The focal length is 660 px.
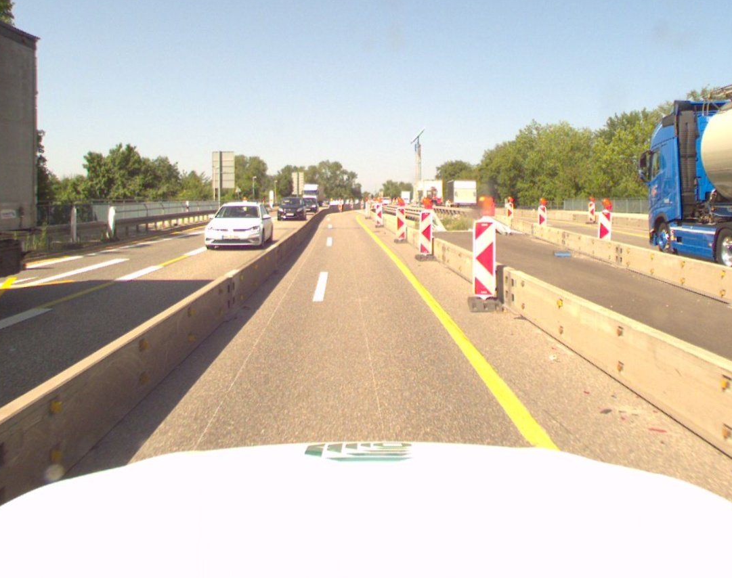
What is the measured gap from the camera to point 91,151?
54.4 meters

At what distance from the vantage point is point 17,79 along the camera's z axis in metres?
9.07

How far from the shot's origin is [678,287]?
36.6 feet

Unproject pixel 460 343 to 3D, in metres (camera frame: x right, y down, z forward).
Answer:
(0.96, 0.52, 6.96)

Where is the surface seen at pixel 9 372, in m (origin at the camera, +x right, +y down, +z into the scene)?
(-3.20, 0.71, 5.96)

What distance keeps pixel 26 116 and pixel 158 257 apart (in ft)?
27.0

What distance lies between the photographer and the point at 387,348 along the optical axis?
6753mm

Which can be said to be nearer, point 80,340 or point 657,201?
point 80,340

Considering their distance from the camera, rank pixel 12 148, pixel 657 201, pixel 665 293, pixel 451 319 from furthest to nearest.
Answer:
pixel 657 201 → pixel 665 293 → pixel 12 148 → pixel 451 319

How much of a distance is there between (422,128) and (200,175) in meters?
36.1

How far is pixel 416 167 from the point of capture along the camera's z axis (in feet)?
162

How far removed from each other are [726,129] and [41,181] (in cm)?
1282

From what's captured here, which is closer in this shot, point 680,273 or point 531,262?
point 680,273

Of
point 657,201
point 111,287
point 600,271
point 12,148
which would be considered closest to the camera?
point 12,148

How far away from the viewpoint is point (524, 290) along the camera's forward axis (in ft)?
27.7

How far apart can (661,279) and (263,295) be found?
717cm

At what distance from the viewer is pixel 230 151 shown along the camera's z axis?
68.5m

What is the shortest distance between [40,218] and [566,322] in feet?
25.7

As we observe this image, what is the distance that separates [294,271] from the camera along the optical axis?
45.4 feet

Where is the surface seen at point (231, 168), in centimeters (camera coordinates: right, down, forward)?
(-1460, -1288, 6876)

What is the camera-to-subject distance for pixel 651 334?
4.93 meters

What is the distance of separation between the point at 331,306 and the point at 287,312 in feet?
2.29

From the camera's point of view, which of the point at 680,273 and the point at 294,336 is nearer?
the point at 294,336
